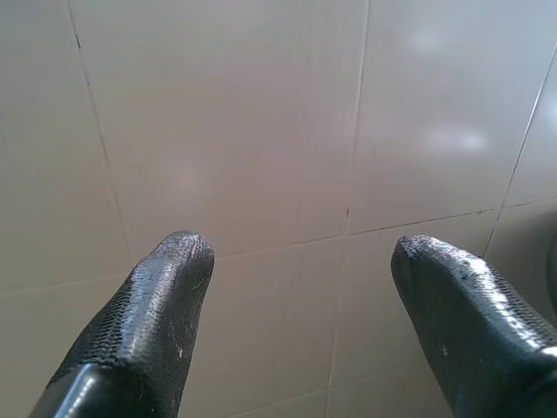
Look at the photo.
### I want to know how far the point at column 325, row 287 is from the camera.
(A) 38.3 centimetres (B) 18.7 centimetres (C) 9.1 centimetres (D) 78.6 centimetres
A

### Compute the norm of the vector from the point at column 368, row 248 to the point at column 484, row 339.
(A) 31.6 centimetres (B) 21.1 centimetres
A

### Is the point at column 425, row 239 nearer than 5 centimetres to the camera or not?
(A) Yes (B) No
B

